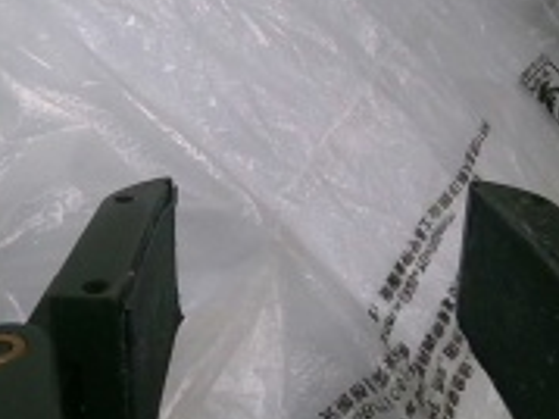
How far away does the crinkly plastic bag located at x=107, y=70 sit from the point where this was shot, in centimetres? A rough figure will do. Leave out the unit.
13

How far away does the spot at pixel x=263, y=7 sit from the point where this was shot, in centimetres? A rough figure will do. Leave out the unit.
16

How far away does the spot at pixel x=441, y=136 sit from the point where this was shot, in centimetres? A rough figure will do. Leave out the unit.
17

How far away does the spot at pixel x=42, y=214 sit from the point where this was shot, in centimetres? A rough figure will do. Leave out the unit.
12

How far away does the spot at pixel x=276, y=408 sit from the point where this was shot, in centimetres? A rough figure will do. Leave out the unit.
13

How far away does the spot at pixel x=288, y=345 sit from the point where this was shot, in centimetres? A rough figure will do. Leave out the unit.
13

